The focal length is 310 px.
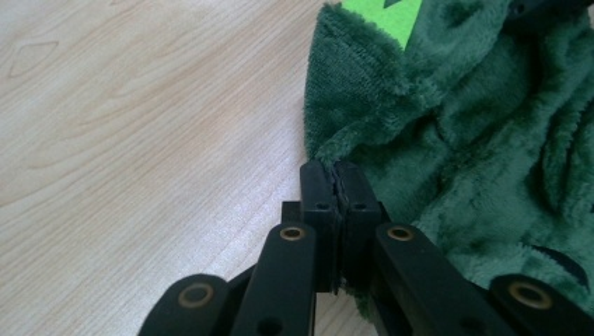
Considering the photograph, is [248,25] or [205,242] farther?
[248,25]

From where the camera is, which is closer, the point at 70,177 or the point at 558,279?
the point at 558,279

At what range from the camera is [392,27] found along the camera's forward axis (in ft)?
0.304

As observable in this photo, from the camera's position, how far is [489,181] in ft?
0.382

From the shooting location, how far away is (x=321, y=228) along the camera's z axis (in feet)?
0.260

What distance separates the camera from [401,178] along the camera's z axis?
0.398 feet

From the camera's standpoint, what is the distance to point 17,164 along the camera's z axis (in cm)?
15.3

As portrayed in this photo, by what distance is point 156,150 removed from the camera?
15.8 cm

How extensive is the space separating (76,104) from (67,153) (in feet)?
0.091

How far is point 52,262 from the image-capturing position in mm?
141

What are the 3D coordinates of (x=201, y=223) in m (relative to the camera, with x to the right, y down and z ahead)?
(-0.047, 0.027, 0.149)

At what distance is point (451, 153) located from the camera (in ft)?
0.429

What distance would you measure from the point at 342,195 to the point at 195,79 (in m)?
0.123

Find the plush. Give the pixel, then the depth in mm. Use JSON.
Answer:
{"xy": [478, 140], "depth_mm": 131}

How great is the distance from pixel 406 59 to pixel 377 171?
45 millimetres

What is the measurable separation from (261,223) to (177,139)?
6.3 centimetres

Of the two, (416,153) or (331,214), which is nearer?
(331,214)

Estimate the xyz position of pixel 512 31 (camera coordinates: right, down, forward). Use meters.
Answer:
(0.079, -0.050, 0.110)
